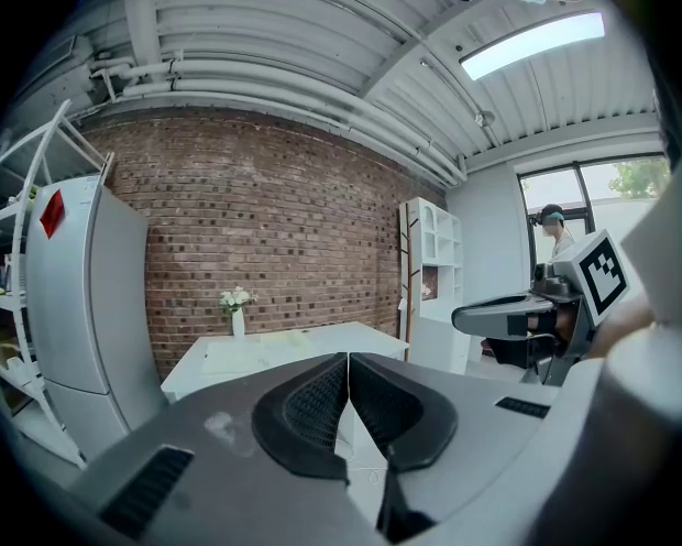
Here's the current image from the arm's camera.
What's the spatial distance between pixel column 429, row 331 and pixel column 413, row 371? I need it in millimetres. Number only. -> 1534
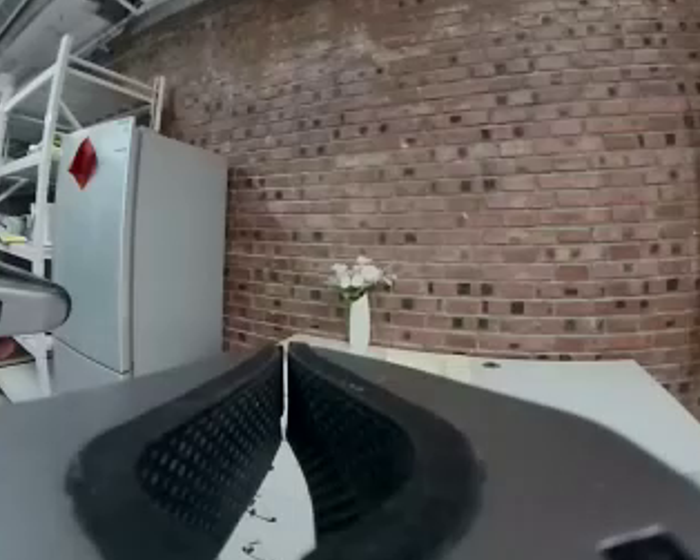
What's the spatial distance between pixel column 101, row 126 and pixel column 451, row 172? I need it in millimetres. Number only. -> 1243
